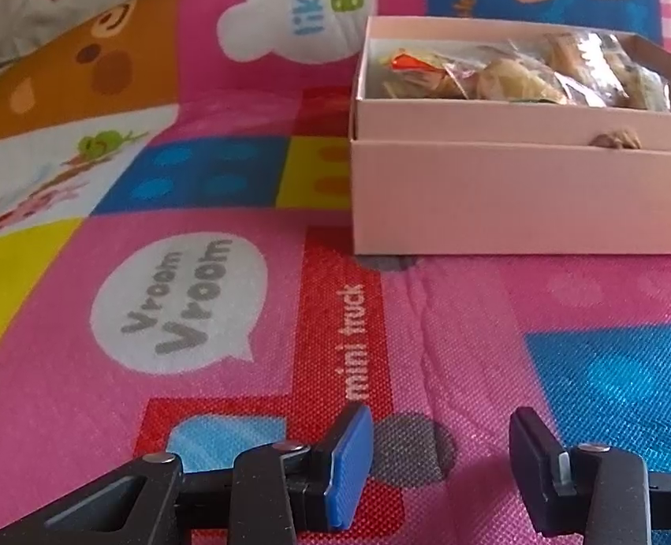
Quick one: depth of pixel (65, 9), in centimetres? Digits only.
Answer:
98.7
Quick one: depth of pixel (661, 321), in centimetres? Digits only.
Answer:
20.3
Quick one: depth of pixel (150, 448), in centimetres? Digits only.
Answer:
16.1
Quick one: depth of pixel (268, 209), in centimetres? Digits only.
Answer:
28.1
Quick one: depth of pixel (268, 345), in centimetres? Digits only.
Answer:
20.2
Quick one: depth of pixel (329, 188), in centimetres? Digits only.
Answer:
30.0
